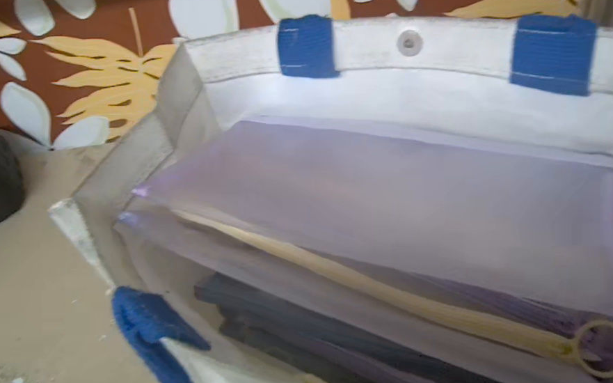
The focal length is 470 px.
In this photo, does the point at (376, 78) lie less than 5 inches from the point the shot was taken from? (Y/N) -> N
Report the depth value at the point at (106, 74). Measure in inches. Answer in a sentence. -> The camera is 23.4 inches from the point at (106, 74).
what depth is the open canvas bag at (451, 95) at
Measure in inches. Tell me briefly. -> 11.5 inches or so.
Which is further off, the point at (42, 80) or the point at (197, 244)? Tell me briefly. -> the point at (42, 80)
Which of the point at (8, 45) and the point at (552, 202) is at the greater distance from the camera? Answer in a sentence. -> It's the point at (8, 45).
